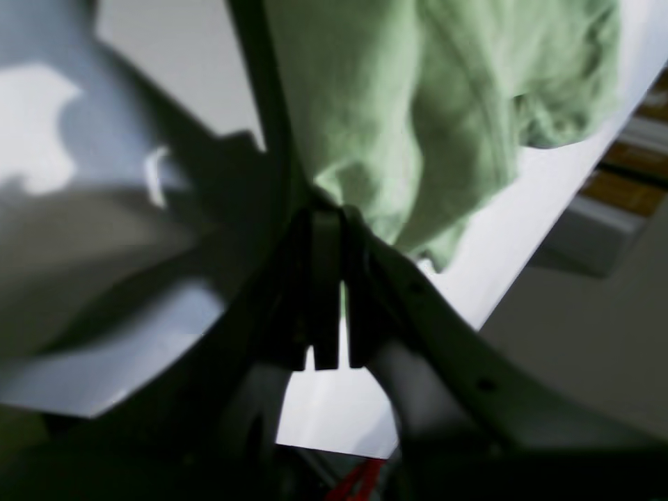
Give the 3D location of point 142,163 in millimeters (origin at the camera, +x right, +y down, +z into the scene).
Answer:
(-44, -20, 87)

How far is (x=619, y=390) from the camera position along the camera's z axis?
155.6cm

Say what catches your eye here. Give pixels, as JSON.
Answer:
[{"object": "shirt", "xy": [439, 105]}]

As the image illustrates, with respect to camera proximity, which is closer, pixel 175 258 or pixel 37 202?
pixel 37 202

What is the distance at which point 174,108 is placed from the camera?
0.09m

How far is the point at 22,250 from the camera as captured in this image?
7.8 cm

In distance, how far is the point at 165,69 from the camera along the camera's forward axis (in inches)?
3.22

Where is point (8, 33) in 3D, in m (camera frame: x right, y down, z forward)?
(-0.053, -0.035, 0.062)

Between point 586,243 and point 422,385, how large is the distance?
2.11 metres

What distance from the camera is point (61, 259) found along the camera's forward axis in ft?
0.28

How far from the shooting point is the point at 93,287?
0.09 meters

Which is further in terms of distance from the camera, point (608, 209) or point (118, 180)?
point (608, 209)

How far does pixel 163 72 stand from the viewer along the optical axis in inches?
3.21

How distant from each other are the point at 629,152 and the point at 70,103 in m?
2.37

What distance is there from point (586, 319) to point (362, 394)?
1857mm

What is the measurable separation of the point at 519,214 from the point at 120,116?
0.36 meters

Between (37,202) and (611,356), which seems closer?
(37,202)

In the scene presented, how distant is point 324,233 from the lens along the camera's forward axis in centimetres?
9.9
